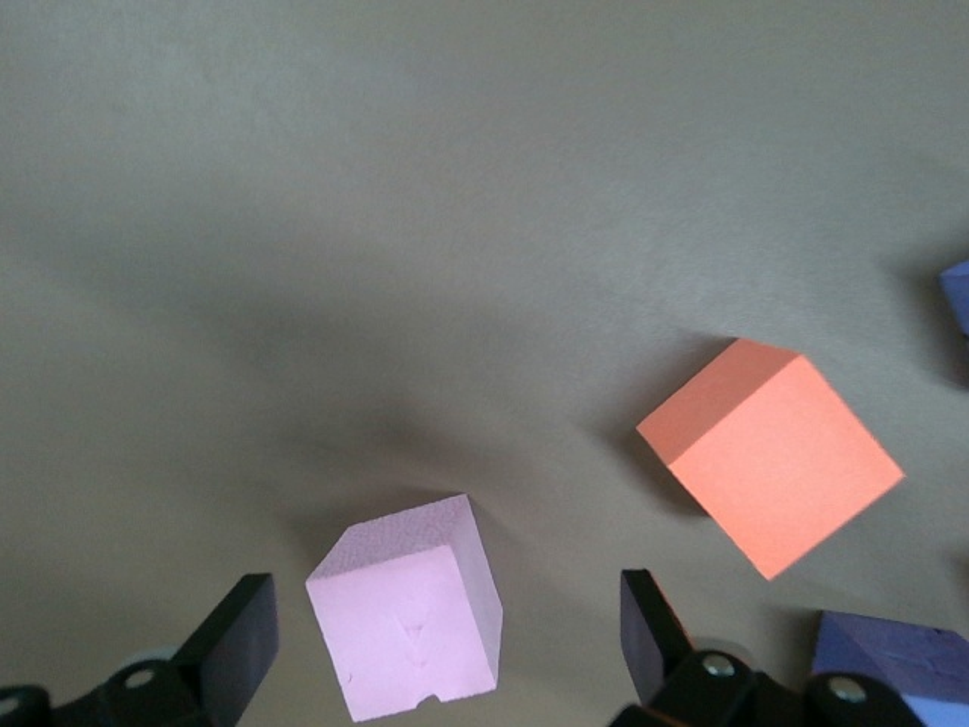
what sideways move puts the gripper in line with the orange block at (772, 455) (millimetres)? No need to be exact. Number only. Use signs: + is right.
113

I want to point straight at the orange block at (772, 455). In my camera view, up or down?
up

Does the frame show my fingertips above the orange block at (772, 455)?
no

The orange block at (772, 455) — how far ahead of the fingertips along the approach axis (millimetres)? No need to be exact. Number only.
47

